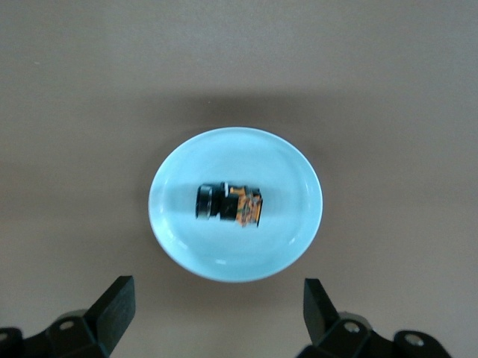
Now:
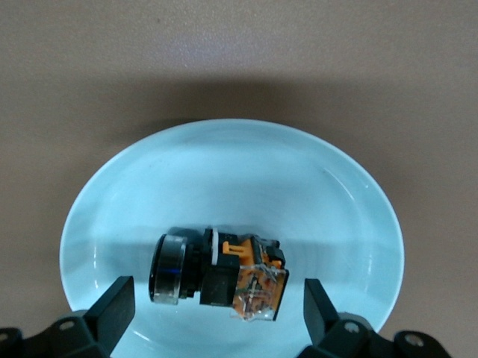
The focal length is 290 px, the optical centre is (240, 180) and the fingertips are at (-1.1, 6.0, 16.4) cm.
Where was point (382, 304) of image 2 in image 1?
[314, 220]
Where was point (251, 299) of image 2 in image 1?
[245, 215]
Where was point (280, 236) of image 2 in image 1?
[260, 186]
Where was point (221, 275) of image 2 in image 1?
[230, 202]
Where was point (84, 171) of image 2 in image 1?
[158, 156]
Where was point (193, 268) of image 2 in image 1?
[216, 199]
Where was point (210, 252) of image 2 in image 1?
[224, 191]
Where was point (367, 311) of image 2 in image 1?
[309, 225]
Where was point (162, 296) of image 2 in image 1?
[202, 214]
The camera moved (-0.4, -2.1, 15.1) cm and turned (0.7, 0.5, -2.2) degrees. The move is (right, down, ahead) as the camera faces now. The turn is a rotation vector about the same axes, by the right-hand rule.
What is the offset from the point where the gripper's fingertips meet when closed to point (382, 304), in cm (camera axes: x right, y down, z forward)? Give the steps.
Match in image 1: (314, 220)
Lens distortion: small
Corrected for the turn = (314, 220) rotated by (-0.7, -0.5, 2.2) degrees = (310, 226)
Disparity in y = 226 - 304 = -78 px
Pixels from centre = 226 - 180 = 46 px
Depth = (focal length × move down - pixels from centre × move ahead) / disparity = (290 × (-2.1) - 46 × 15.1) / (-78) = (-609 - 694.6) / (-78) = -1303.6 / (-78) = 16.7 cm
Right of the camera ≈ 8.3 cm
Down from the camera ≈ 7.3 cm
From the fingertips = (right, down, depth) - fingertips = (8.3, 7.3, 16.7) - (-1.1, 6.0, 16.4) = (9.4, 1.3, 0.3) cm
Between the fingers? no
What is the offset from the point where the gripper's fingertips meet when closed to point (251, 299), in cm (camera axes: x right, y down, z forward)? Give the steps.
Match in image 1: (245, 215)
Lens distortion: small
Corrected for the turn = (245, 215) rotated by (-0.7, -0.5, 2.2) degrees = (241, 219)
Disparity in y = 219 - 299 = -80 px
Pixels from centre = 219 - 180 = 39 px
Depth = (focal length × move down - pixels from centre × move ahead) / disparity = (290 × (-2.1) - 39 × 15.1) / (-80) = (-609 - 588.9) / (-80) = -1197.9 / (-80) = 15.0 cm
Right of the camera = (x - centre x) × depth / focal length = (251 - 240) × 15.0 / 290 = 0.6 cm
Down from the camera = (y - centre y) × depth / focal length = (299 - 180) × 15.0 / 290 = 6.2 cm
From the fingertips = (right, down, depth) - fingertips = (0.6, 6.2, 15.0) - (-1.1, 6.0, 16.4) = (1.7, 0.2, -1.4) cm
Between the fingers? yes
